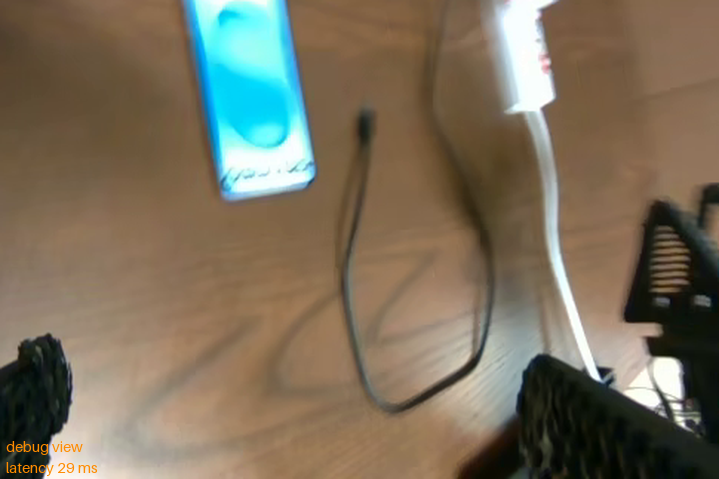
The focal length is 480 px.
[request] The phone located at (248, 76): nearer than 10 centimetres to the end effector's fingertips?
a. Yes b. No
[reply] b
